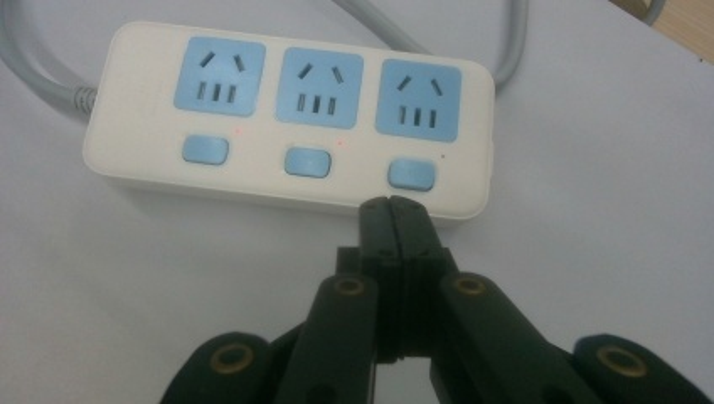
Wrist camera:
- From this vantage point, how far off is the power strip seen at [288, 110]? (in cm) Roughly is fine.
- about 15 centimetres
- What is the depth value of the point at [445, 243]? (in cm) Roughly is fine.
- about 18 centimetres
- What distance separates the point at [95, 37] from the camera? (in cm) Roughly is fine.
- about 19 centimetres
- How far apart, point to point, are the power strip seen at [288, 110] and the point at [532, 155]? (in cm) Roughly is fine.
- about 12 centimetres
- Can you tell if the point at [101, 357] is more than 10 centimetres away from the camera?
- yes
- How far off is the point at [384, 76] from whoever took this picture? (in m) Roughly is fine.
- about 0.16 metres
